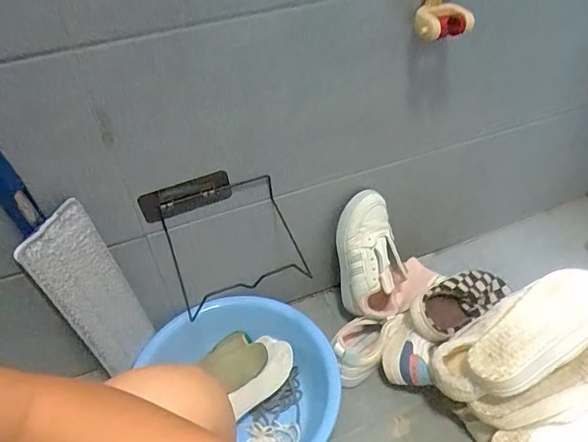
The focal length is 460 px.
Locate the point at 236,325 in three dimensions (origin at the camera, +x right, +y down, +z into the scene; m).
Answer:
(-0.106, 0.191, 0.846)

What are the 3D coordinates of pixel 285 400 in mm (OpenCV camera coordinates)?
(-15, 309, 793)

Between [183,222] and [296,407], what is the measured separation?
376 millimetres

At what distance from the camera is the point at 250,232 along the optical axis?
30.72 inches

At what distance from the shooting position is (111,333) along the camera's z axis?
68.9 cm

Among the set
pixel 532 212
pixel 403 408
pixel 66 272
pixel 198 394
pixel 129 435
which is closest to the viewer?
pixel 129 435

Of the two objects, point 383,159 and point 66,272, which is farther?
point 383,159

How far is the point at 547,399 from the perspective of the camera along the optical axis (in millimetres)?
657

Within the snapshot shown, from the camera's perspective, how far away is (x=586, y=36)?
81.9 cm

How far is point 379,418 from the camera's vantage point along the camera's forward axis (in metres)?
0.782

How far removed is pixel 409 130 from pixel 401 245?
28.5 cm

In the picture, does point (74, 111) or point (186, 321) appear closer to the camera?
point (74, 111)

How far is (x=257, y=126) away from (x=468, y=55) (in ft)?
1.251

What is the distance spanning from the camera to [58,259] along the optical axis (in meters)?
0.581

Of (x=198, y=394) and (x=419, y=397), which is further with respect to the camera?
(x=419, y=397)

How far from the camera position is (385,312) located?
82.8 cm

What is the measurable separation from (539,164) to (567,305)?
42.6cm

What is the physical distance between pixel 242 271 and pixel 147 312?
0.173 meters

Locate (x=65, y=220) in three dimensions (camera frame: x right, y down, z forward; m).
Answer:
(-0.292, 0.000, 0.589)

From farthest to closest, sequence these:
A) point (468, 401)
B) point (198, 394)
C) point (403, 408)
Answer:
point (403, 408) > point (468, 401) > point (198, 394)

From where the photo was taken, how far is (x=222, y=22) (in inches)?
22.86

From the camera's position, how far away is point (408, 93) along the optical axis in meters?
0.751

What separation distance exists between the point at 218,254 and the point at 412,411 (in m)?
0.425
